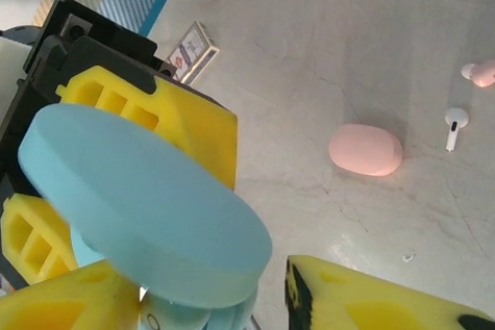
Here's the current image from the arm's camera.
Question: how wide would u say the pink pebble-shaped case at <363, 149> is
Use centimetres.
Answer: Approximately 4.1 centimetres.

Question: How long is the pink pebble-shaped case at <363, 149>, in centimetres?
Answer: Around 5.9 centimetres, longest side.

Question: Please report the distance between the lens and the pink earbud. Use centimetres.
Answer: The pink earbud sits about 29.5 centimetres away.

